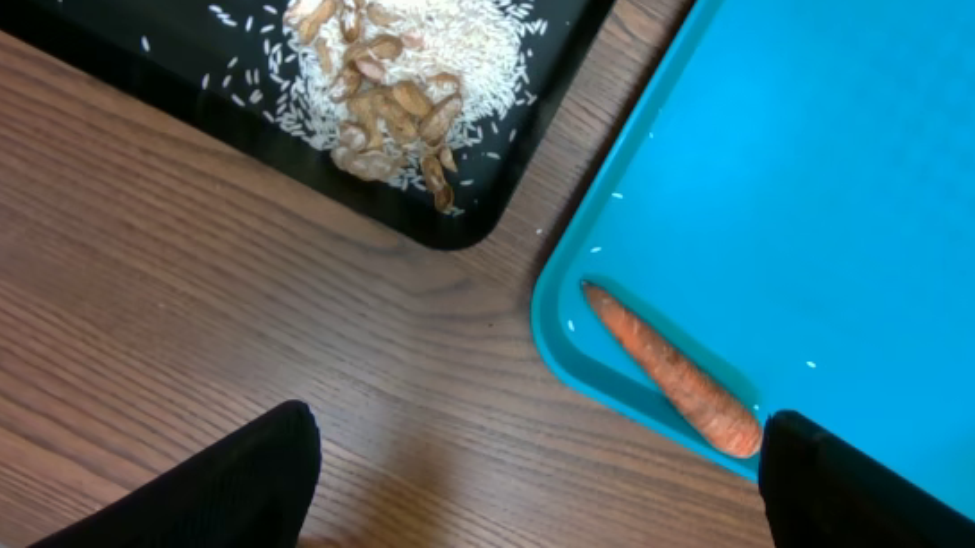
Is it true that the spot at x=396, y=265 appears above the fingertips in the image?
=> Yes
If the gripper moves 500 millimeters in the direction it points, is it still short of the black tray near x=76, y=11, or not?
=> No
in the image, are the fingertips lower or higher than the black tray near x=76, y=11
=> Lower
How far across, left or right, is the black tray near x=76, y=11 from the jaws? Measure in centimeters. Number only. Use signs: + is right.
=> -22.1
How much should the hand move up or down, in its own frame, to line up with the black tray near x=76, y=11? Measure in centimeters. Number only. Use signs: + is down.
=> -4.4
